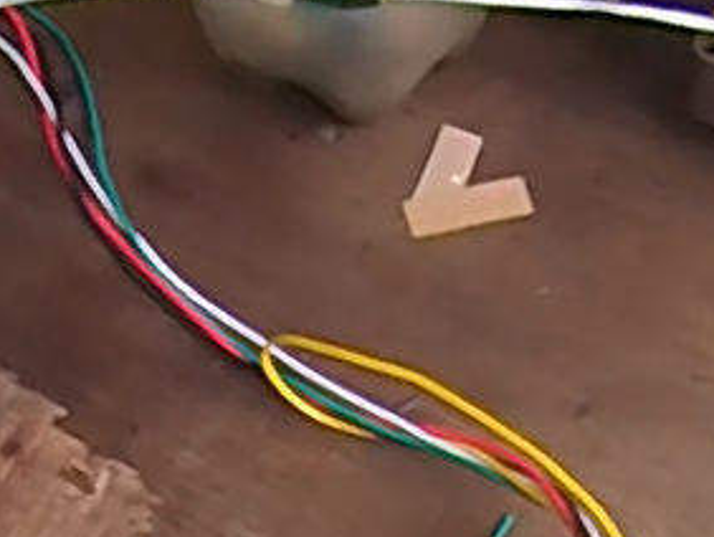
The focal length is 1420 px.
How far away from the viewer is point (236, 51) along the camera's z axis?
1.422ft

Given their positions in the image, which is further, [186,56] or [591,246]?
[186,56]

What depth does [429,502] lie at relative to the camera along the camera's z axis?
37.3cm

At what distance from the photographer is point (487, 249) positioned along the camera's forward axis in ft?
1.387

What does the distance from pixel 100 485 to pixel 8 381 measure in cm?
4.3

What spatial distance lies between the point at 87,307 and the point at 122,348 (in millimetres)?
18

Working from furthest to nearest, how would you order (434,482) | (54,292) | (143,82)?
1. (143,82)
2. (54,292)
3. (434,482)

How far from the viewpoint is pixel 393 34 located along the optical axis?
0.427 m

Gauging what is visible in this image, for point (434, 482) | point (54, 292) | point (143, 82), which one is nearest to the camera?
point (434, 482)

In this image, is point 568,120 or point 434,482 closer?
point 434,482

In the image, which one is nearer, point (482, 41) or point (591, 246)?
point (591, 246)

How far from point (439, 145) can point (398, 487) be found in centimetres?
11.9

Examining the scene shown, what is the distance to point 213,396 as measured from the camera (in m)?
0.396

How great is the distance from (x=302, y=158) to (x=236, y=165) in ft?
0.068

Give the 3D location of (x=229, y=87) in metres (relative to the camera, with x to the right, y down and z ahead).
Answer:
(-0.041, -0.058, 0.458)

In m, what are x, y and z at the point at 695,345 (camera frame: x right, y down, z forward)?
(0.096, 0.022, 0.400)

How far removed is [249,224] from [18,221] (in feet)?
0.225

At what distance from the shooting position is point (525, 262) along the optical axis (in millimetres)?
419

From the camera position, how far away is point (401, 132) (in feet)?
1.467

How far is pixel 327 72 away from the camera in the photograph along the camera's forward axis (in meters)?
0.434

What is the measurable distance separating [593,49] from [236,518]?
0.638ft

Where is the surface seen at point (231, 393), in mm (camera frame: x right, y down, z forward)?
(-35, 35, 396)

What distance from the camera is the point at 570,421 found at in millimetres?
386
